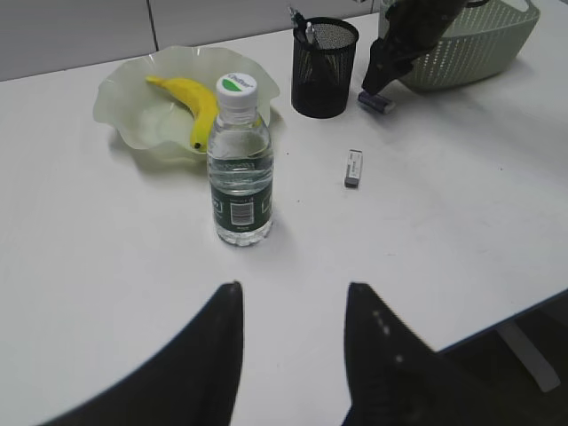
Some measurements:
Query: Give the straight-line distance between the bottle and the tool tip. I need it in centimeters.
Result: 24 centimeters.
